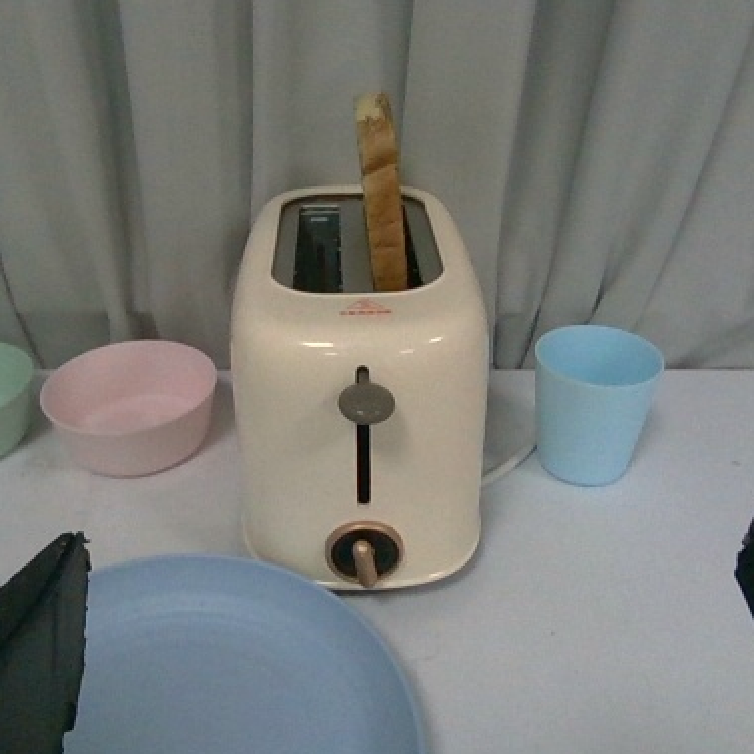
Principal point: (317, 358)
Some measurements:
Where does the toaster lie, in inches, relative to the point between the gripper's closed fingertips? Use camera axes x right, y up, z backward. [0.4, 0.4, -10.1]
Compute the offset of the blue cup from the fingertips (where they meet when closed) in the camera frame, x right, y up, z backward, in inches. [6.1, -0.5, -14.7]
